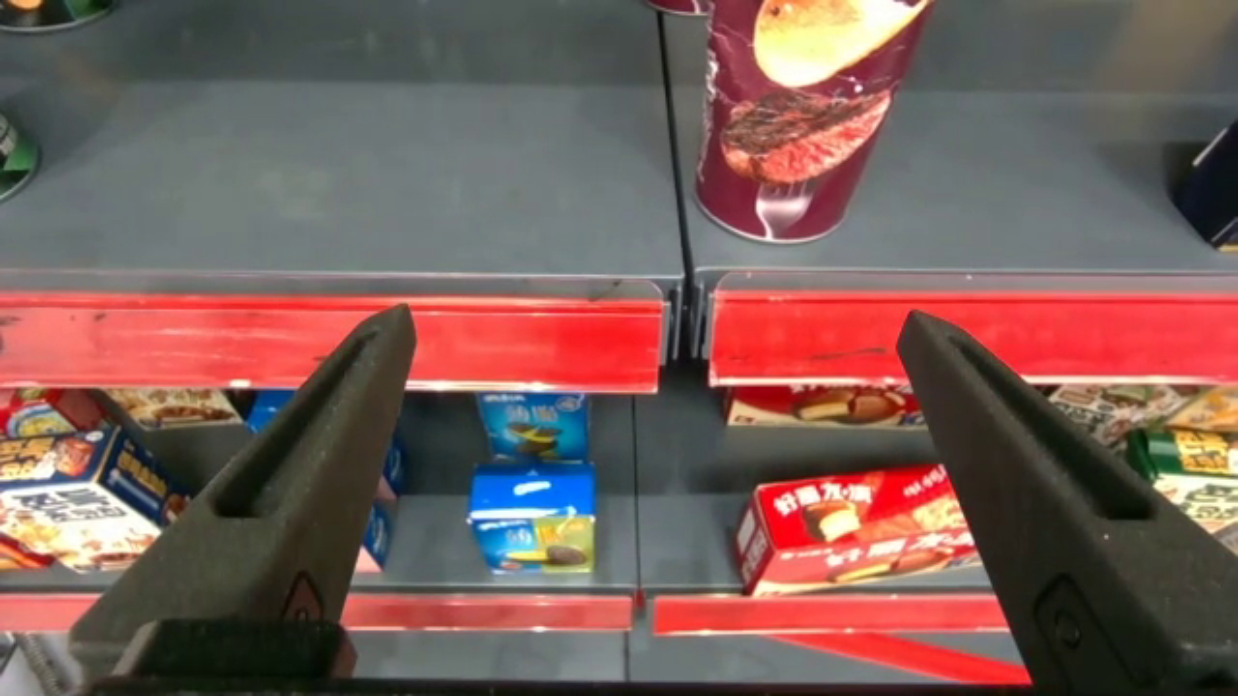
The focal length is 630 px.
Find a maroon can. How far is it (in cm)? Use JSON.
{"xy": [809, 57], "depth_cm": 20.0}
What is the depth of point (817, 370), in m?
0.258
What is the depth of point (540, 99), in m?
0.313
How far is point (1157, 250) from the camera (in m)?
0.258
